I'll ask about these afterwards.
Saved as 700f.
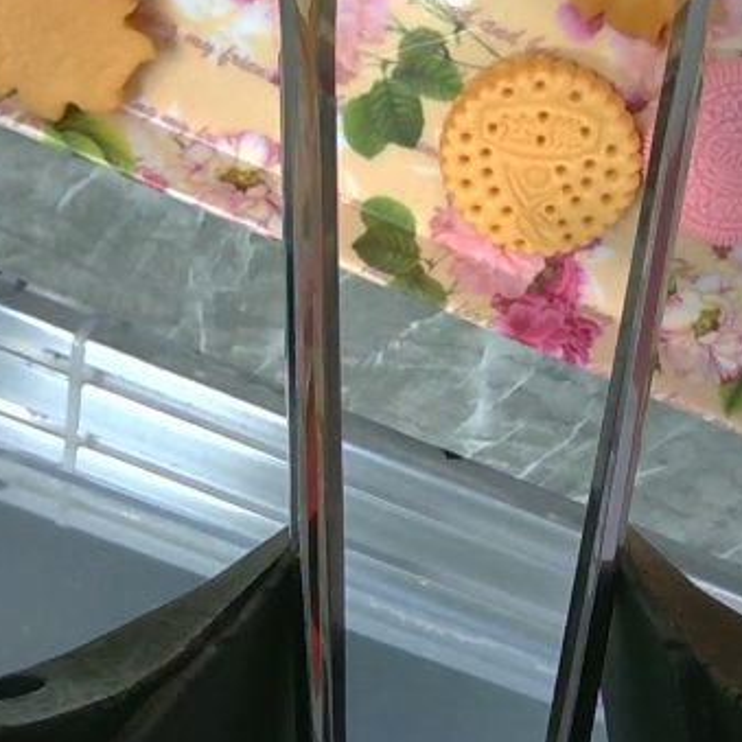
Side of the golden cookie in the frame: right.
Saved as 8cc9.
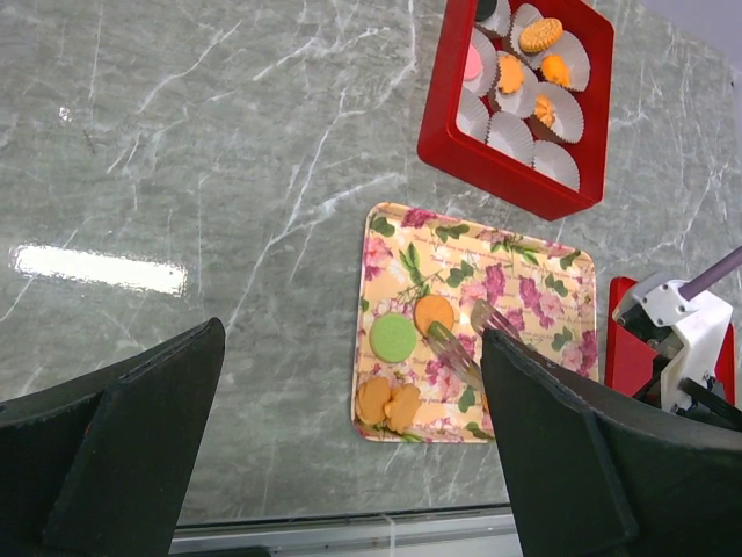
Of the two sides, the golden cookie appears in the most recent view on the right.
